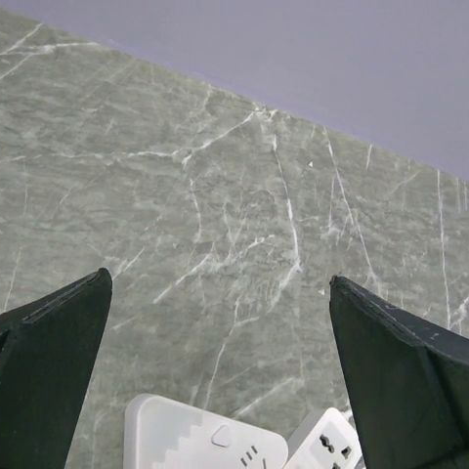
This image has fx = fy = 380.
1. Are the gripper fingertips closer than 0.45 meters to the small white plug seen at (325, 442)?
Yes
